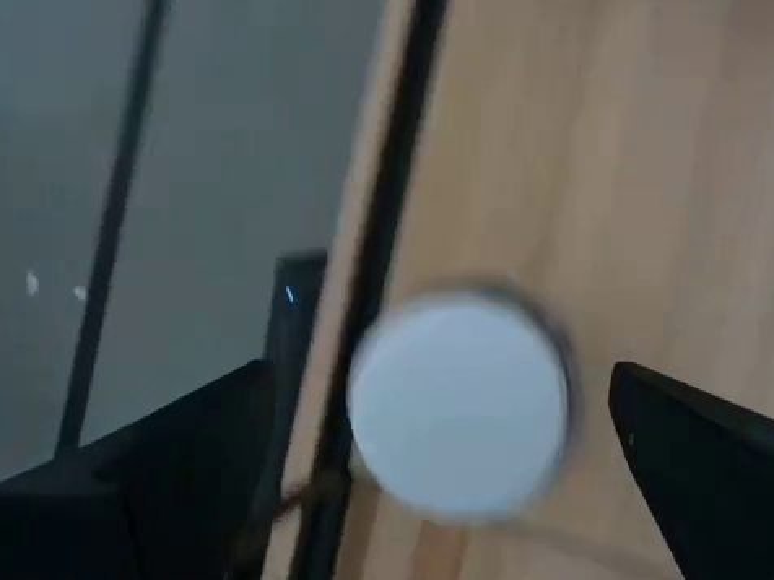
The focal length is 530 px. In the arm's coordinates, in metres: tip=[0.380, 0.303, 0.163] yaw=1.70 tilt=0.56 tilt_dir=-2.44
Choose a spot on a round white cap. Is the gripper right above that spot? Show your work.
Round white cap: at (459, 398)
Where the gripper would land: (466, 387)
Gap right in the image ≈ -0.001 m
Gap up in the image ≈ -0.003 m
Image right, in the arm's axes = (cos(yaw), sin(yaw)) = (cos(1.70), sin(1.70)) = (-0.129, 0.992)
Image up, in the arm's axes = (-sin(yaw), cos(yaw)) = (-0.992, -0.129)
Move = gap right * image right + gap up * image up = -0.001 * (-0.129, 0.992) + (-0.003) * (-0.992, -0.129) = (0.003, -0.001) m
Goal = tip + move = (0.380, 0.303) + (0.003, -0.001) = (0.383, 0.302) m
Distance to move = sqrt(0.003^2 + (-0.001)^2) = 0.003 m
Lined up (within 0.02 m)? 0.003 < 0.02, so yes
